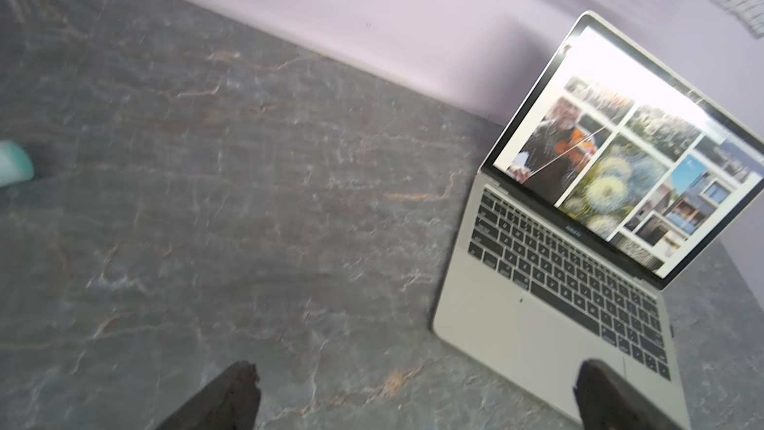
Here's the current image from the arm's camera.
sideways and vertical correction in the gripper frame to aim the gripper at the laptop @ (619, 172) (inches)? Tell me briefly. The gripper should go 10.3 in right and 3.0 in down.
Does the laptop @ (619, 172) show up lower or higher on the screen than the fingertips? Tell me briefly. In the picture, the laptop @ (619, 172) appears higher than the fingertips.
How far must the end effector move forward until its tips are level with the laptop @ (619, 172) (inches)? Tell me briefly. Roughly 12.5 in.
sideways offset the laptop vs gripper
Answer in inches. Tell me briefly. About 10.3 in right, I think.
